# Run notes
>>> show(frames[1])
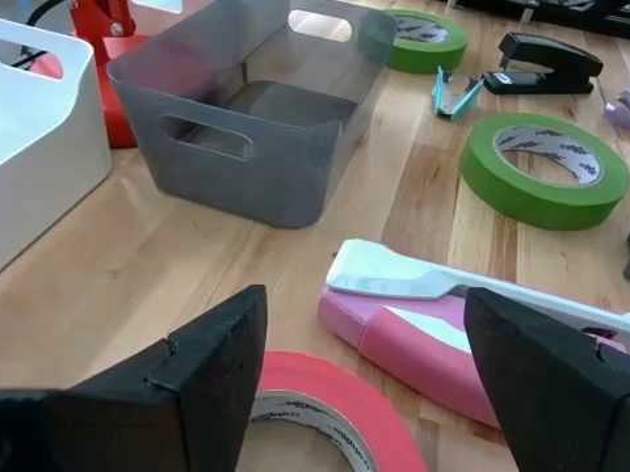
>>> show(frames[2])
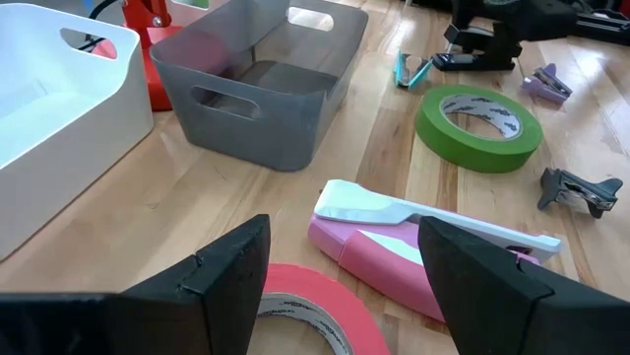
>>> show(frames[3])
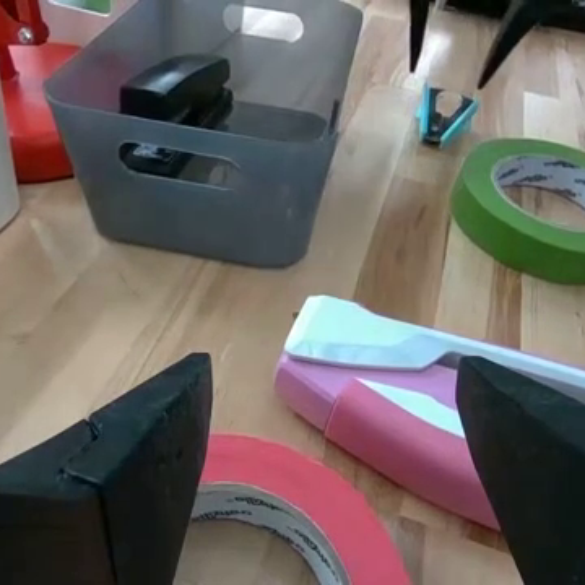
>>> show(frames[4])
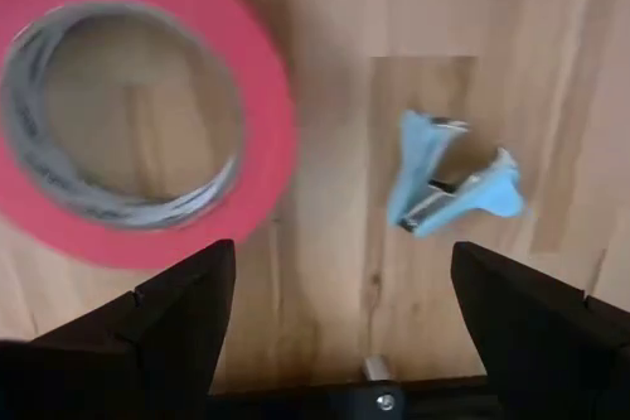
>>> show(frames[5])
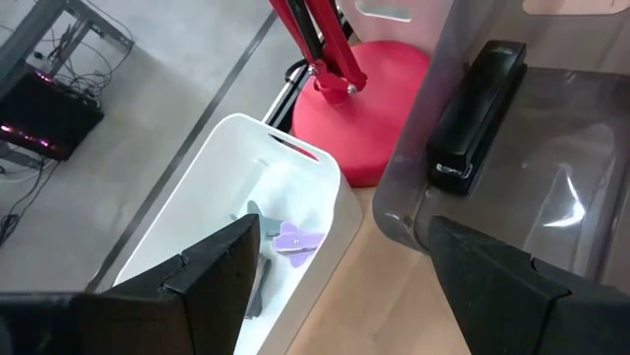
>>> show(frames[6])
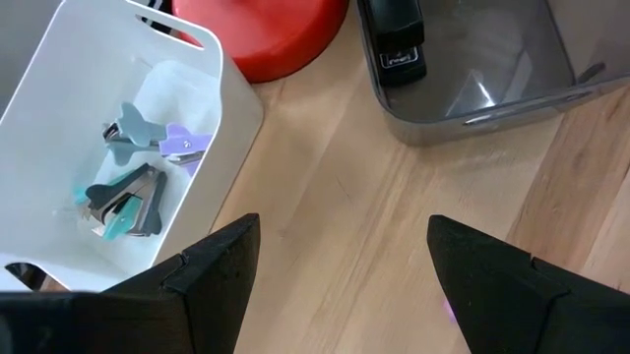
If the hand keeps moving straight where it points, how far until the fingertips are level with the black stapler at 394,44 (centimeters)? 12.9 centimetres
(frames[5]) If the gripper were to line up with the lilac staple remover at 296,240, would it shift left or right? left
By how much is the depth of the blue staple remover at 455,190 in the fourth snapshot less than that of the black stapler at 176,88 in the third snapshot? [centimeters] 13.6 centimetres
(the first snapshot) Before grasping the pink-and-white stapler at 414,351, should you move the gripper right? yes
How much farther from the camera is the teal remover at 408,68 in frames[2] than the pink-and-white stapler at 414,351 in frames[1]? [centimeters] 24.5 centimetres
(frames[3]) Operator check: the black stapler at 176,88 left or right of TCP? left
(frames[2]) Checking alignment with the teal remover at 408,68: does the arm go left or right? right
